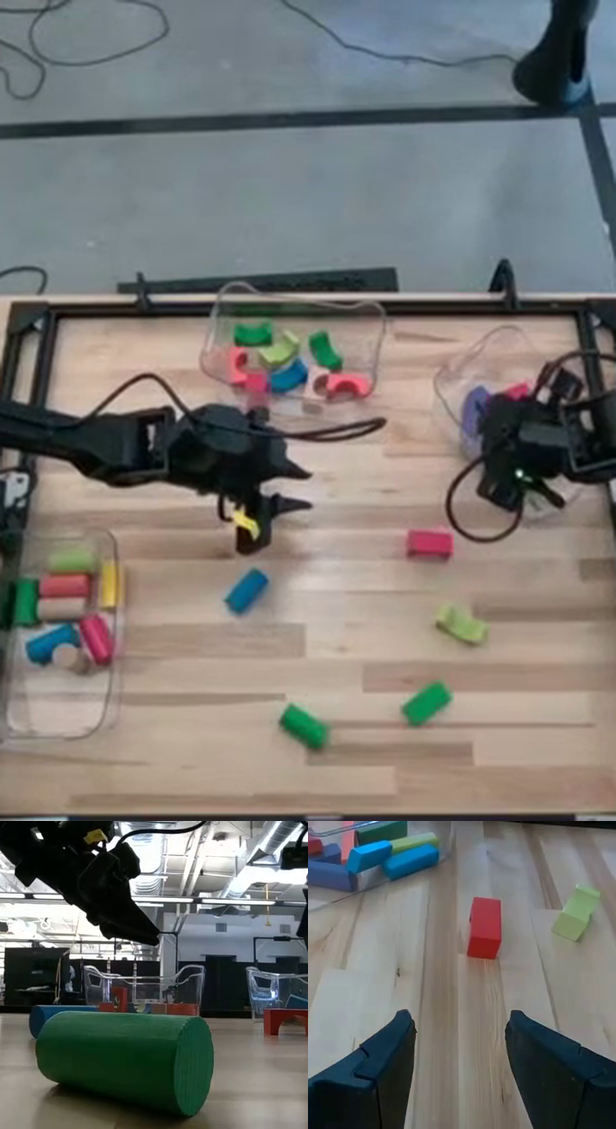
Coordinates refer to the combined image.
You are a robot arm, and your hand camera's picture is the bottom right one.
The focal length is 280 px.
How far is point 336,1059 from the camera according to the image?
0.692 feet

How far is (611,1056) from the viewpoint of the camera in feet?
0.809

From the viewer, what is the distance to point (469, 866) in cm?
38.5

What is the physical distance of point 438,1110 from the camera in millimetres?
201

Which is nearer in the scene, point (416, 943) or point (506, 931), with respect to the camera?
point (416, 943)

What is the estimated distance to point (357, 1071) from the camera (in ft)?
0.194

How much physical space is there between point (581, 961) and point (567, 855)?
205 millimetres

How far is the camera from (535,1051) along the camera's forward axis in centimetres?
8.2

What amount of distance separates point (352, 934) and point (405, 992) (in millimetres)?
94

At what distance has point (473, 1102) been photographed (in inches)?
8.19

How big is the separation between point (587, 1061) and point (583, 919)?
0.267 metres

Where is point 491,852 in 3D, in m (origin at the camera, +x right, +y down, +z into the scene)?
(0.042, -0.180, 0.412)

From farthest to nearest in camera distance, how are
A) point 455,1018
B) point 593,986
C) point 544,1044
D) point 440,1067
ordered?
point 593,986, point 455,1018, point 440,1067, point 544,1044

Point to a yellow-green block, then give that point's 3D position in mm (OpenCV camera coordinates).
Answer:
(577,912), at (124, -67, 316)

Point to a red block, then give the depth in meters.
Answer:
(483, 926), 0.278 meters

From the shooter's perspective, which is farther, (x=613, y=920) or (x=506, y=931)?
(x=613, y=920)

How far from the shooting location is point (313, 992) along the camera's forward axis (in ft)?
0.795

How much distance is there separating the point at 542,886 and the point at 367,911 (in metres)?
0.229

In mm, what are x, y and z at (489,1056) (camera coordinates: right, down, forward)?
(22, 67, 231)
